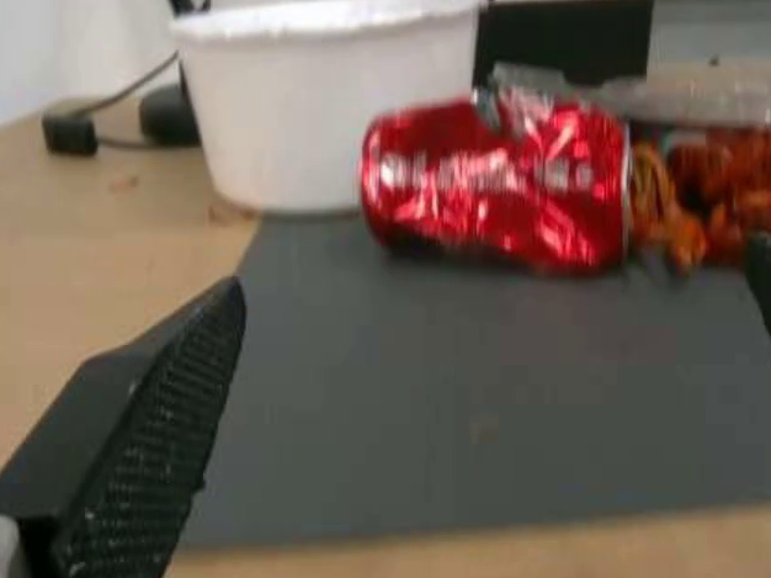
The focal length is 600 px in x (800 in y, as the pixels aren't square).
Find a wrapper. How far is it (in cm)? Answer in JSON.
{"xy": [494, 186], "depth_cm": 31.5}
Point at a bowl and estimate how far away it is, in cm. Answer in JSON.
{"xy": [328, 100], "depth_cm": 35.4}
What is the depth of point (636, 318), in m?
0.274
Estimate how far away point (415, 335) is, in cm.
27.0
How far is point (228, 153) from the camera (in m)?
0.389
